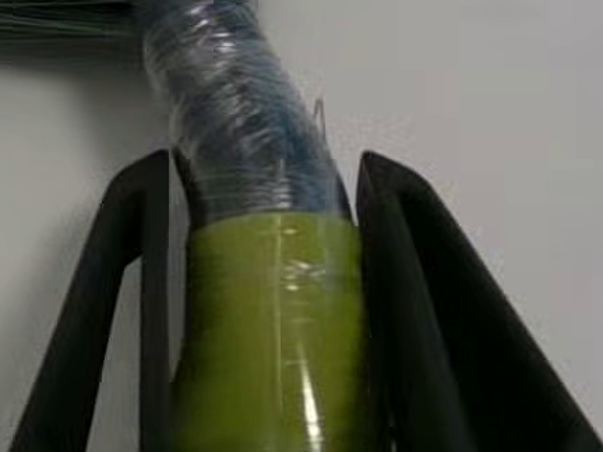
distance from camera to the spot at pixel (x=56, y=130)?
a. 8 centimeters b. 23 centimeters c. 13 centimeters
c
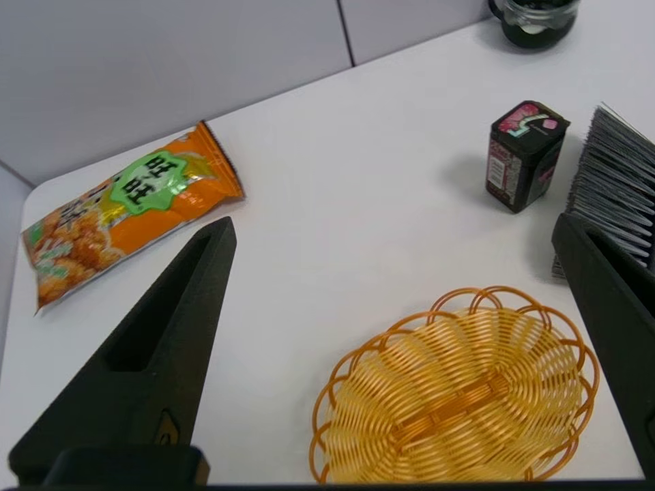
distance from camera to the spot at pixel (x=424, y=211)?
a. 56 centimeters b. 39 centimeters c. 116 centimeters d. 81 centimeters
b
